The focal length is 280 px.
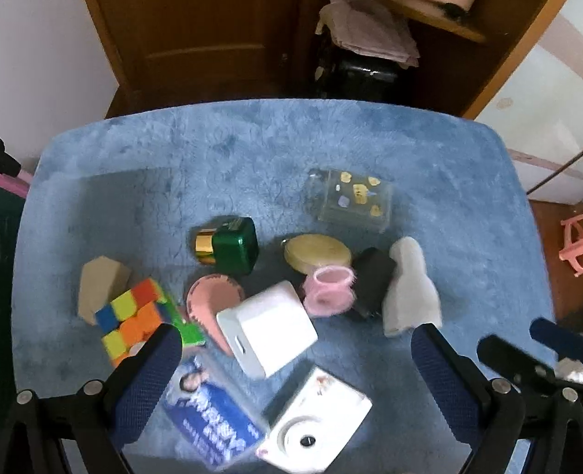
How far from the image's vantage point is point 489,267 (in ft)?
0.843

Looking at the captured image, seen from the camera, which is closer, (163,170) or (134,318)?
(134,318)

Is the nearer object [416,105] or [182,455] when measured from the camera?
[182,455]

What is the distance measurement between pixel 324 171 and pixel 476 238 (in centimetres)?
18.3

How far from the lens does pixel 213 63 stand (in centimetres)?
107.3

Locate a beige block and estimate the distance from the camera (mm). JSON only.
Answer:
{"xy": [100, 287], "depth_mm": 197}

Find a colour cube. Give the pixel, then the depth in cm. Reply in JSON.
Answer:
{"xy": [131, 321], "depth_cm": 16.5}

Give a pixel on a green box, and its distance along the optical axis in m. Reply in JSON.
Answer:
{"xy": [231, 245], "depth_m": 0.203}

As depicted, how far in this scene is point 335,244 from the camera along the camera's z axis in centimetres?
23.4

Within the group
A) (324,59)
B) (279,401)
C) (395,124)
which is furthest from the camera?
(324,59)

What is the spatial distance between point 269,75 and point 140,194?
1.166 metres

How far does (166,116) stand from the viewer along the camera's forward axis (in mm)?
284

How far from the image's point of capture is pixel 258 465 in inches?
7.12

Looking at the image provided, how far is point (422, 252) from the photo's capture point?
0.256 metres

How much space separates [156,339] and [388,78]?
93.0cm

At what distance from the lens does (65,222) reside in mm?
234

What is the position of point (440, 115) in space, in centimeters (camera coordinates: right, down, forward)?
(20.0, -16.6, 32.1)

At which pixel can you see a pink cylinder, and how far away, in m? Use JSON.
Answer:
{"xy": [330, 291], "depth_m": 0.141}

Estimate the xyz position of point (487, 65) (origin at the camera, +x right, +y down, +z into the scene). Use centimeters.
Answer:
(45.3, -40.4, 45.3)

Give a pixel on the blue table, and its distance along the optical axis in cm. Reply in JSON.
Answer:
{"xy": [454, 195], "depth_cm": 28.1}

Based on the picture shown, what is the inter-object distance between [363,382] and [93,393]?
21.0 cm

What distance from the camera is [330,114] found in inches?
11.81

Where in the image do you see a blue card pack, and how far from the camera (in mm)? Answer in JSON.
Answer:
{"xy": [215, 418], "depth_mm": 167}
